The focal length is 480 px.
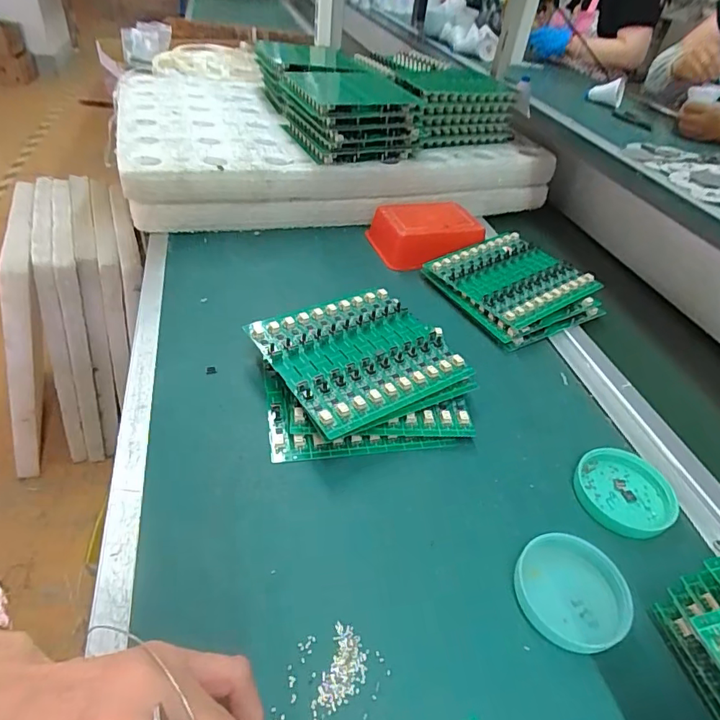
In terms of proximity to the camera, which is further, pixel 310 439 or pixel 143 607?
pixel 310 439

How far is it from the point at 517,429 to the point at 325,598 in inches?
8.02

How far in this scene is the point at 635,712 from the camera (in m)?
0.250

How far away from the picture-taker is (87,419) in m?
1.088

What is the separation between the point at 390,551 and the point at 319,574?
4.6cm

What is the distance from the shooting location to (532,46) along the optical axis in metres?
1.906

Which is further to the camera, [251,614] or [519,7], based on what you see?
[519,7]

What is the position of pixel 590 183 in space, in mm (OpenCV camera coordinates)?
(322, -247, 675)

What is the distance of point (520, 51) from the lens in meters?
1.417

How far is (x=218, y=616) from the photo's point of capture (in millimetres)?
262

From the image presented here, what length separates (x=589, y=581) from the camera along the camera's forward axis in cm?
29.3

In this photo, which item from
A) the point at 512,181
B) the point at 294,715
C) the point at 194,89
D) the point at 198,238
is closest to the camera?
the point at 294,715

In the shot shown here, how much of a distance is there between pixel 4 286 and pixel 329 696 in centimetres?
88.4

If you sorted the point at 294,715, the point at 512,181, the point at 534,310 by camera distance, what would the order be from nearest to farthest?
the point at 294,715
the point at 534,310
the point at 512,181

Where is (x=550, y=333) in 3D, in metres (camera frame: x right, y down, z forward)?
(0.190, -0.026, 0.480)

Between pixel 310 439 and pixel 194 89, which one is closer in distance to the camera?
pixel 310 439

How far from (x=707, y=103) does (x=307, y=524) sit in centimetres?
137.6

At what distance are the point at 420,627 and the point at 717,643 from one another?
138mm

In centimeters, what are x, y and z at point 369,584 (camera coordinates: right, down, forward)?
(0.5, 13.2, 28.4)

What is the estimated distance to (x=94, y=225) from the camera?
3.046 ft

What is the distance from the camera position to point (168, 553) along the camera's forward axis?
0.930 feet

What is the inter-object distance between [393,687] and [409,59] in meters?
0.901

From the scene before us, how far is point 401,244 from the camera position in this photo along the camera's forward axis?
0.552 m
